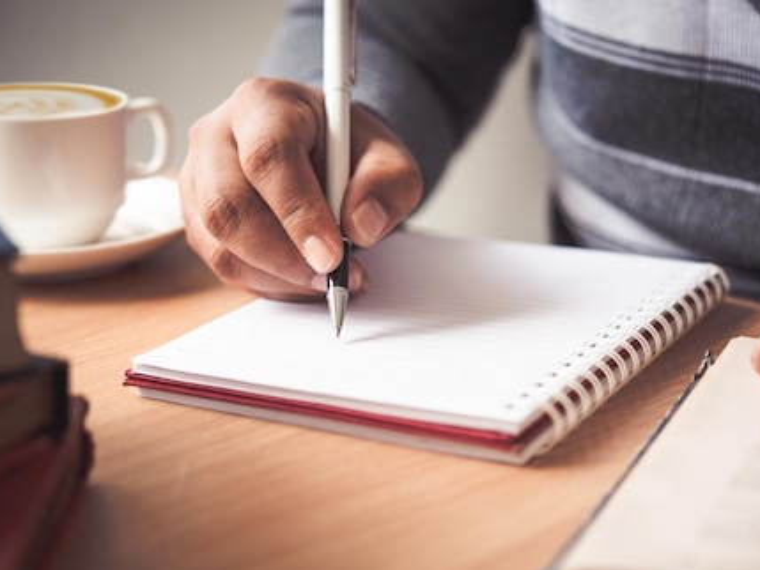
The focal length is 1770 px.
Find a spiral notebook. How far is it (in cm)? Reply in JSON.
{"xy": [443, 344], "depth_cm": 68.1}
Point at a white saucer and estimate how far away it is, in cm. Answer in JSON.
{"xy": [117, 241], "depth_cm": 80.2}
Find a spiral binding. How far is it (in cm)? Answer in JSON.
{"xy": [624, 356], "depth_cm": 67.2}
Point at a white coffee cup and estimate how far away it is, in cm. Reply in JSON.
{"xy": [46, 154], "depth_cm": 76.1}
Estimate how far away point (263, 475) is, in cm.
61.3
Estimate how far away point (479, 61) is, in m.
1.056
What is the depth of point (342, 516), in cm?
59.0
